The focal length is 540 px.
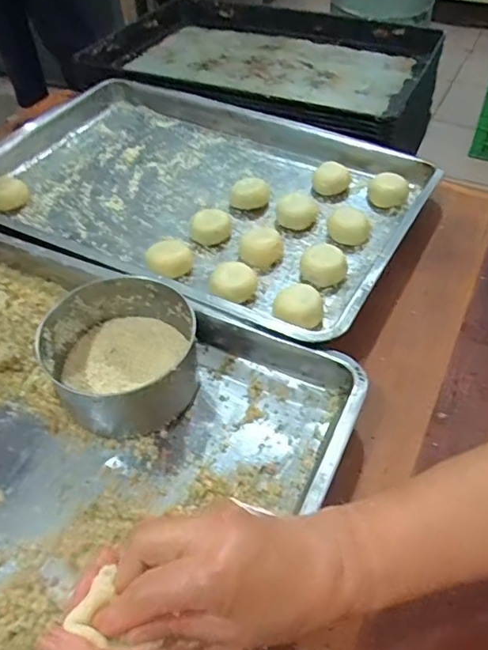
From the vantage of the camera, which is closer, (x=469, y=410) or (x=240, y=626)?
(x=240, y=626)

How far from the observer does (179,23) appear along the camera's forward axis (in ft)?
3.825

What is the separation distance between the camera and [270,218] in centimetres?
72.9

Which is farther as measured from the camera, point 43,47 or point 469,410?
point 43,47

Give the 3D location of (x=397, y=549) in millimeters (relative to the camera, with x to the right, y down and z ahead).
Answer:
(89, 130, 312)

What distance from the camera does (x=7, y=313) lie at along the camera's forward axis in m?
0.583

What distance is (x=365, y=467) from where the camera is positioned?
1.591ft

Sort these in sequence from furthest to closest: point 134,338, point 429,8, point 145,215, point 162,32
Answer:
point 429,8
point 162,32
point 145,215
point 134,338

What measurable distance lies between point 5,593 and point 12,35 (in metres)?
1.980

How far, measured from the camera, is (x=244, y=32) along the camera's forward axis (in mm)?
1130

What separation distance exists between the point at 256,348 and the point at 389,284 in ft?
0.626

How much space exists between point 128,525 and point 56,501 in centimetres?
6.9

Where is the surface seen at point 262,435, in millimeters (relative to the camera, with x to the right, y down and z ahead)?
(18, 103, 505)

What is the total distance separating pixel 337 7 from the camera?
1.851 metres

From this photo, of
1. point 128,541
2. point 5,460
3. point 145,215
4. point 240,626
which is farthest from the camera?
point 145,215

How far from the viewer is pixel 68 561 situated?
1.410ft

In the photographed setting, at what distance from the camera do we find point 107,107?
918 millimetres

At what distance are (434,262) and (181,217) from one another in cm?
33.6

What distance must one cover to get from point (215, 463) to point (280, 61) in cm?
84.7

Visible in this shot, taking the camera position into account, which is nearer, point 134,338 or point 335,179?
point 134,338

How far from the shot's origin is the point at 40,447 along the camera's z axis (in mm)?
501

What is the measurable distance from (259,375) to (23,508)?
0.246 meters

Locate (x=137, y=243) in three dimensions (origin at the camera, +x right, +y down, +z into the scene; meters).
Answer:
(-0.139, -0.105, 0.701)
